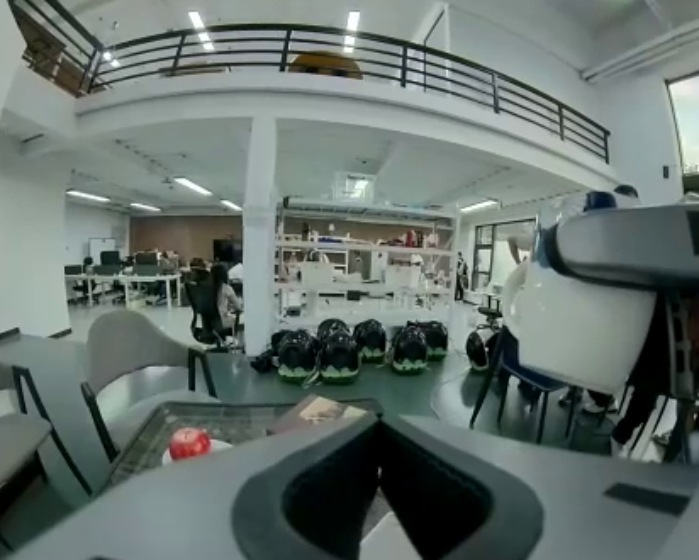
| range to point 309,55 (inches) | 96.1 |
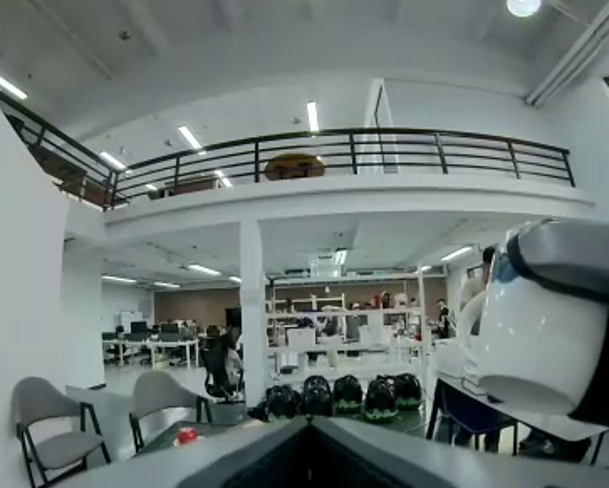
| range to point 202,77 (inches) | 159.5 |
